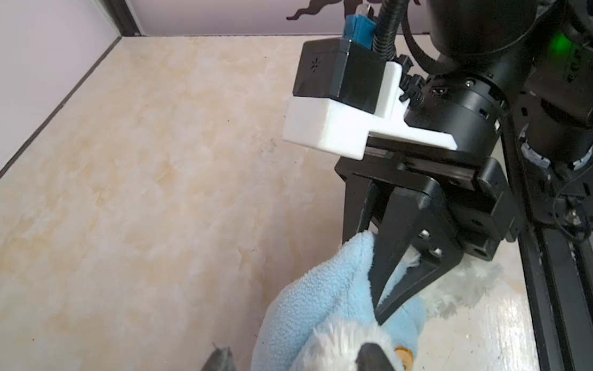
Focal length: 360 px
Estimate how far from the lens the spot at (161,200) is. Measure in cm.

47.1cm.

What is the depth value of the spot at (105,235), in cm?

45.0cm.

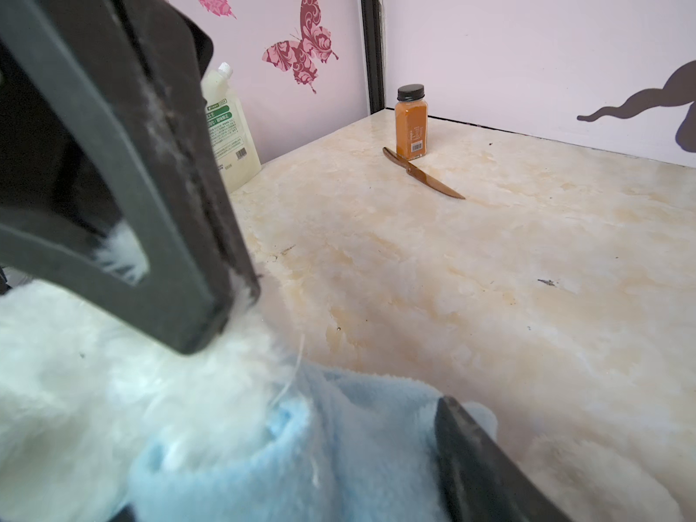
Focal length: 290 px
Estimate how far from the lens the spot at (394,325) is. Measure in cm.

28.3cm.

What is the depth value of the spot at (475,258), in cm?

33.0cm.

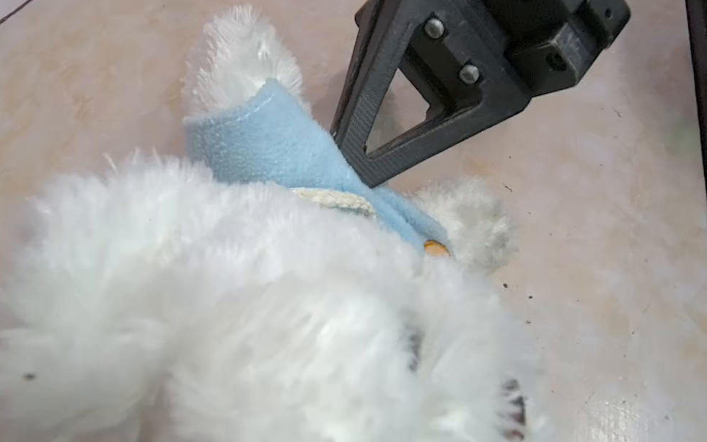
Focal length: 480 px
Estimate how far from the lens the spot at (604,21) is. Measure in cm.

17.4cm.

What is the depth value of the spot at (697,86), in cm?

44.9cm.

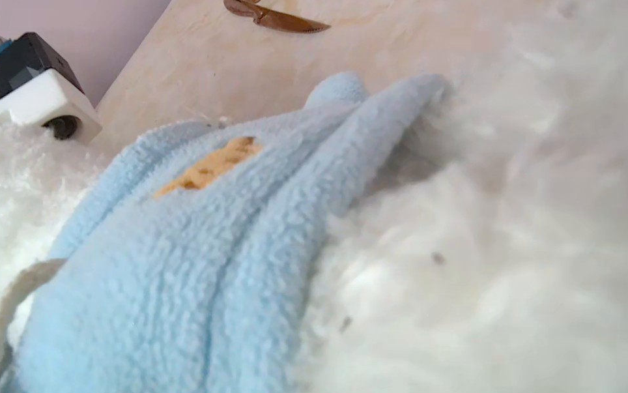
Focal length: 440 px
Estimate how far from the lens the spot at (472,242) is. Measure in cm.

6.5cm.

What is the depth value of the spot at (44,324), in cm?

8.6cm.

